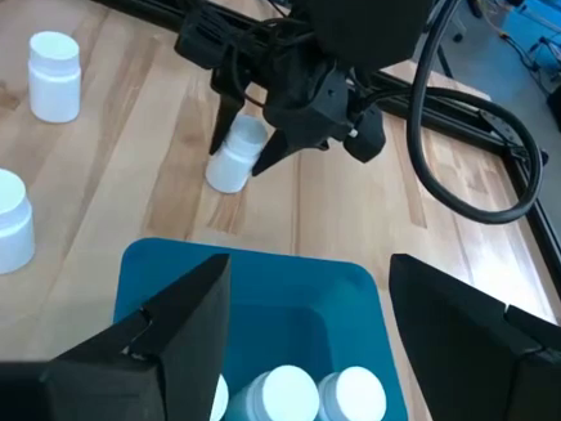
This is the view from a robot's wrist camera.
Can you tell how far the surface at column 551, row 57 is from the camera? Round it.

156 inches

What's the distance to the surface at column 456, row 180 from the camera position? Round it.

23 inches

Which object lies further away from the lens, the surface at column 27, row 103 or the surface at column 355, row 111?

the surface at column 27, row 103

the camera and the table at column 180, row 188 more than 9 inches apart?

yes

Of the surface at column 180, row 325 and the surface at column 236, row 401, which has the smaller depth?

the surface at column 180, row 325

